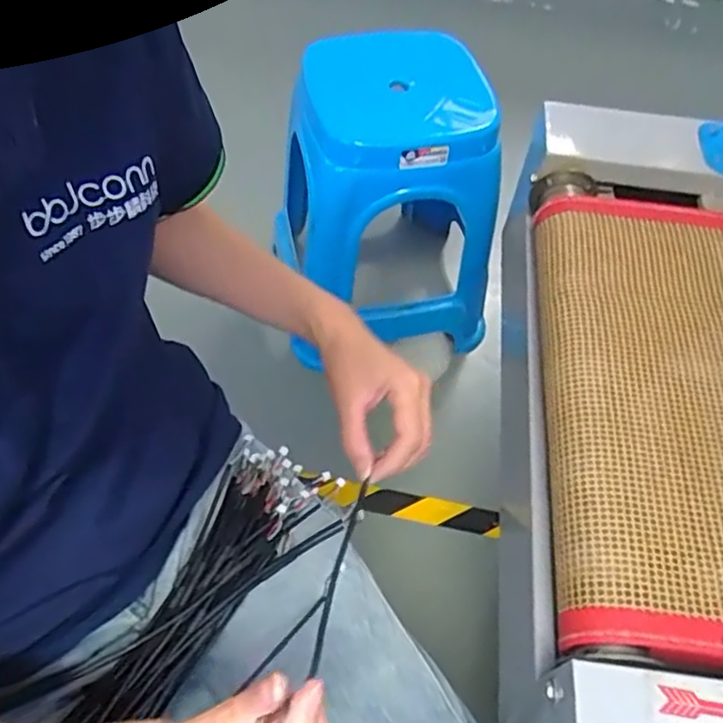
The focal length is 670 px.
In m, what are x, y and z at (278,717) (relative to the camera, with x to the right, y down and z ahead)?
(-0.029, 0.124, 0.232)

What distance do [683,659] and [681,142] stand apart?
0.504 m

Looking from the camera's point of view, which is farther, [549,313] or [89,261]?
[549,313]

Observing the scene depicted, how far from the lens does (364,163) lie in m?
0.920

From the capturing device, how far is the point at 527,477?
0.535 m

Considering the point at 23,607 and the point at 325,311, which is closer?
the point at 23,607

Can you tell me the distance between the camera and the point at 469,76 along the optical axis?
99.7 cm

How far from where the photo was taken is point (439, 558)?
1004 mm

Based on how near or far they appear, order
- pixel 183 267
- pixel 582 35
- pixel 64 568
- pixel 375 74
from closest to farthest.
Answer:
pixel 64 568 → pixel 183 267 → pixel 375 74 → pixel 582 35

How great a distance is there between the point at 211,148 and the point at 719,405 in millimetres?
421

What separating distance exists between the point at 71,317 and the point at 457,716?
0.404 m

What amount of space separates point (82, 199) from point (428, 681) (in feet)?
1.368

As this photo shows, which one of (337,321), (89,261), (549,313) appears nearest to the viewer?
(89,261)

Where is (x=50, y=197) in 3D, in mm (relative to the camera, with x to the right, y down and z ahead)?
(-147, -77, 314)

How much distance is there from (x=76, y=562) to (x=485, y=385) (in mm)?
948

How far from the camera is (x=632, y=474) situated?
0.477m

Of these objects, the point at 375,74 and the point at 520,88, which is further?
the point at 520,88

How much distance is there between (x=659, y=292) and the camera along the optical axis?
57.8 cm

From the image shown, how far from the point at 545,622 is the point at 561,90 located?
195.0cm

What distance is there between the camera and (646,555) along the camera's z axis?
43.7 cm

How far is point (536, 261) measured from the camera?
627 mm

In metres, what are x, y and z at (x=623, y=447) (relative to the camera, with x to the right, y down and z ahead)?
(0.194, 0.064, 0.491)

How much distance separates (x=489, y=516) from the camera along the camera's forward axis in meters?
1.022
